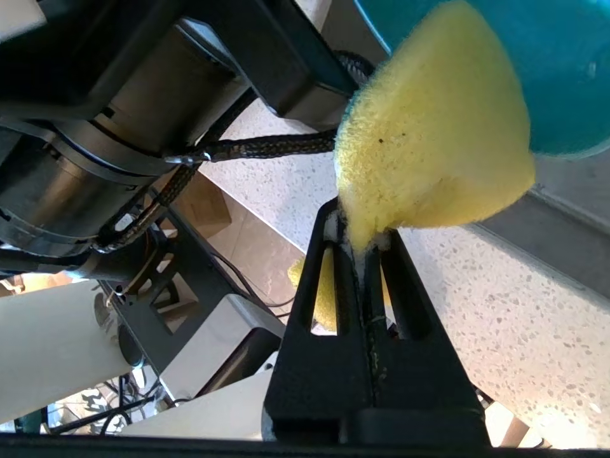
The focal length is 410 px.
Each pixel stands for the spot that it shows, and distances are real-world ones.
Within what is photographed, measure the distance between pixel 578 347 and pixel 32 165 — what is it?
0.332 m

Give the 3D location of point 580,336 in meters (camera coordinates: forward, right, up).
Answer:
(0.261, 0.181, -0.071)

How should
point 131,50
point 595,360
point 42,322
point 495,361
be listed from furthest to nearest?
point 42,322, point 495,361, point 595,360, point 131,50

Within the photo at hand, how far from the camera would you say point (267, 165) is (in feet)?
1.344

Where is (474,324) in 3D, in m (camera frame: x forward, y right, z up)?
(0.304, 0.127, -0.072)

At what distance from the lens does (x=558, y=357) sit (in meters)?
0.271

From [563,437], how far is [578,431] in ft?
0.037

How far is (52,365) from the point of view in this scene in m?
1.731

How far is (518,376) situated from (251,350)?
0.275 meters

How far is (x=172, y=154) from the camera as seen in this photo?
0.186 meters

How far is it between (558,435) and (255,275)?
1525 mm

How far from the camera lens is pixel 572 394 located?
0.267 m

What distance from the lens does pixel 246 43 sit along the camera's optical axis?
0.122 metres

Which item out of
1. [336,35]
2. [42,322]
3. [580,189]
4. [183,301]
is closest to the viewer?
[336,35]

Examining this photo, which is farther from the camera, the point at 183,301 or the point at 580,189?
the point at 183,301

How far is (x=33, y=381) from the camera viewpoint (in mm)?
1646

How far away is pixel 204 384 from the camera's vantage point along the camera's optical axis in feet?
1.536

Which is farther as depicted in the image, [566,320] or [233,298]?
[233,298]

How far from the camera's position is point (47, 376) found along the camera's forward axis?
169.3 centimetres

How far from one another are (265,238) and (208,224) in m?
0.249

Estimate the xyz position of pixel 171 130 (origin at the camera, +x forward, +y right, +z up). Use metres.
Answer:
(0.178, -0.058, 0.043)

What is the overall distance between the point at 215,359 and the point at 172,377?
67 mm

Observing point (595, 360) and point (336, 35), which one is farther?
point (336, 35)
